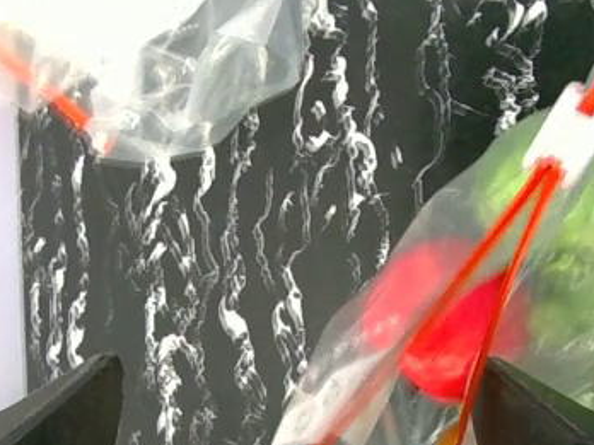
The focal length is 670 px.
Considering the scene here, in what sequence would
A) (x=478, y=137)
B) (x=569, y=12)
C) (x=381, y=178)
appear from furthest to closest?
1. (x=381, y=178)
2. (x=478, y=137)
3. (x=569, y=12)

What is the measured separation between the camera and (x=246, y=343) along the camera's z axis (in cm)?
49.0

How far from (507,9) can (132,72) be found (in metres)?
0.28

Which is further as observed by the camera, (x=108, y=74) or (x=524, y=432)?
(x=108, y=74)

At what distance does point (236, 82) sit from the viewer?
43.9cm

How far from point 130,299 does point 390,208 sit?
0.896 ft

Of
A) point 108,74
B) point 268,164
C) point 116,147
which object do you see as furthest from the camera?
point 116,147

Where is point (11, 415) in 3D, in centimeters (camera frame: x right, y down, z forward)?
(-4.7, 3.1, 10.6)

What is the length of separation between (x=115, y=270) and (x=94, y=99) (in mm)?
151

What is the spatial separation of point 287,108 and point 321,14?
0.210 feet

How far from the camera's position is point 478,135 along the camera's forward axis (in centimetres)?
37.6

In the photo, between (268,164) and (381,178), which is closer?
(381,178)

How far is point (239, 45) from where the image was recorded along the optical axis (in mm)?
403

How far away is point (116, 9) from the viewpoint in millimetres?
507

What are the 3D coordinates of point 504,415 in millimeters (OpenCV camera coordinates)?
(39, 36, 123)

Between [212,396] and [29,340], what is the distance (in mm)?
281

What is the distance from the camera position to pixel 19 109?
0.70 m

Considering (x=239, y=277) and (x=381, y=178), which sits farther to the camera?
(x=239, y=277)

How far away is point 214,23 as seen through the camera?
1.600ft

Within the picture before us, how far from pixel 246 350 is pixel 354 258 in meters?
0.12

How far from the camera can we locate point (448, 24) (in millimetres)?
389

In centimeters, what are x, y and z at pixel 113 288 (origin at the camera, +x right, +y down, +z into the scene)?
(-16.4, 6.0, 59.7)

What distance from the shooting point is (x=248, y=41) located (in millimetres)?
396
